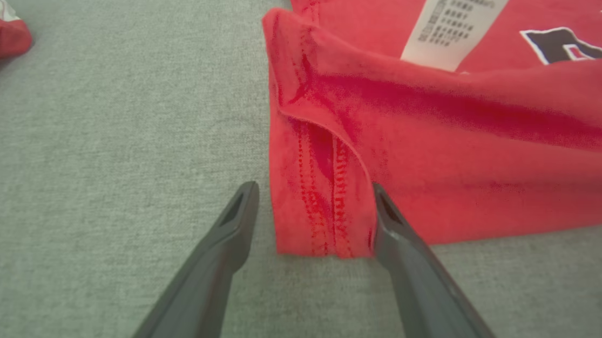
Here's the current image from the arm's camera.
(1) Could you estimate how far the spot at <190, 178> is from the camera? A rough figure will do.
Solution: It's about 11 cm away.
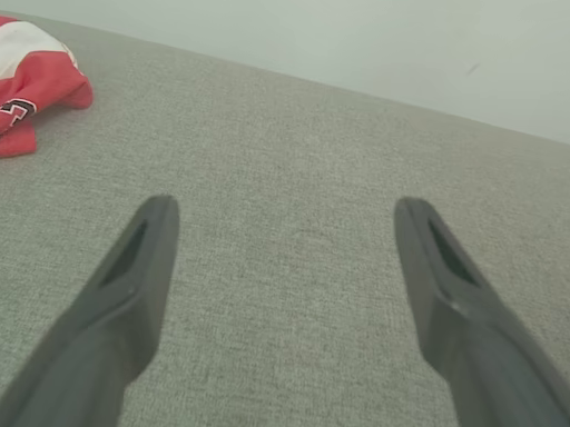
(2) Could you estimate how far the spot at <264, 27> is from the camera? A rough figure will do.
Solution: It's about 65 cm away.
